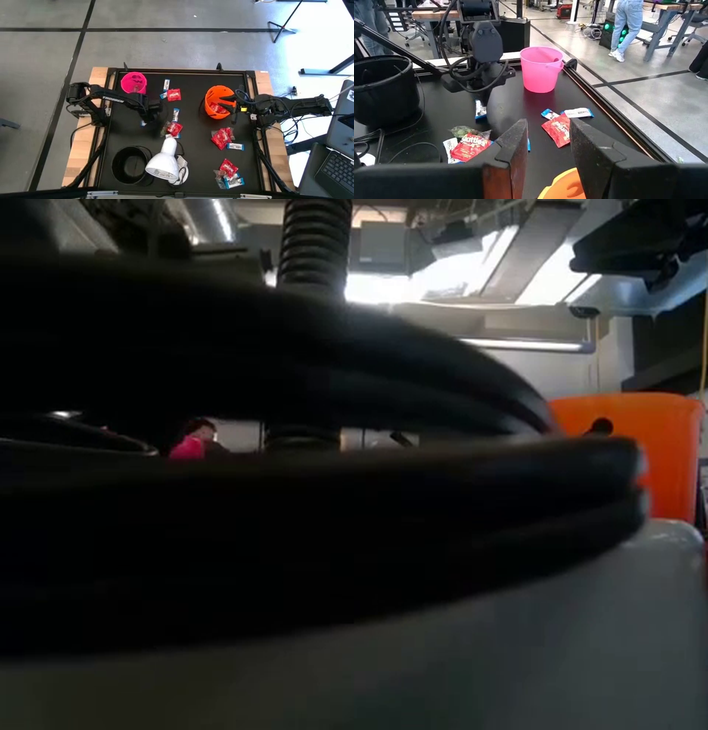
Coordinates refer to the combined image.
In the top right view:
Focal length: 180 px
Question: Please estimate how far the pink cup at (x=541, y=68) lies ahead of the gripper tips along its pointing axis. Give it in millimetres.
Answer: Approx. 443 mm.

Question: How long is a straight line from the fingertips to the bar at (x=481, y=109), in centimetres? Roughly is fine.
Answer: Approx. 43 cm.

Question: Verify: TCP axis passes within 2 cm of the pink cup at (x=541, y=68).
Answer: No.

